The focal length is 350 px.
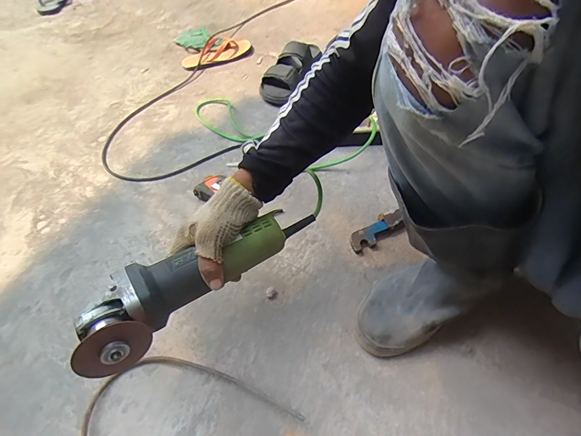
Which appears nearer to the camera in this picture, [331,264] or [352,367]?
[352,367]

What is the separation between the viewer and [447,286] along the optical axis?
481mm

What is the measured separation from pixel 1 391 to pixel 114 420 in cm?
18.4

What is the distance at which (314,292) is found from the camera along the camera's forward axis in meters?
0.576

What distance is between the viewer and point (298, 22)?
1.217 metres

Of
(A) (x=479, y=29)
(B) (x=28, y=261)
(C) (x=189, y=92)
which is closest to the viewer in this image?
(A) (x=479, y=29)

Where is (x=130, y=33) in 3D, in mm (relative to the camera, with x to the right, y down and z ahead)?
(-543, -627, 1202)

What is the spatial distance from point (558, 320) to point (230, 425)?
476 mm

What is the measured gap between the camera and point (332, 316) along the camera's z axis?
0.547m

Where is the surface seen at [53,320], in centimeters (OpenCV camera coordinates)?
(-38.6, 16.6, 57.4)

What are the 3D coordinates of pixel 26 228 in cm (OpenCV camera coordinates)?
(-53.2, 2.2, 71.1)

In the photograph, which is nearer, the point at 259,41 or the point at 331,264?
the point at 331,264

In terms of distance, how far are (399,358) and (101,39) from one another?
132.8cm

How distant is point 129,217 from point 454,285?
602 mm

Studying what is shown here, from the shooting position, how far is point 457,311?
1.575 feet

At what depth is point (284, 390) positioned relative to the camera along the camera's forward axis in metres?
0.479

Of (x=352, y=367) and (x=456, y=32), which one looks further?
(x=352, y=367)

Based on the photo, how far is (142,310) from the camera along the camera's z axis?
0.384 metres

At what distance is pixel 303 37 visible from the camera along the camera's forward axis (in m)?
1.182

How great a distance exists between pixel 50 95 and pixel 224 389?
97.9 centimetres

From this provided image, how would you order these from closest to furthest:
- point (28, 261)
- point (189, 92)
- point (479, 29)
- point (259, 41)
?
point (479, 29) < point (28, 261) < point (189, 92) < point (259, 41)

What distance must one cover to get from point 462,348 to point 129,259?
0.567 meters

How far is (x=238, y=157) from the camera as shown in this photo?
2.646ft
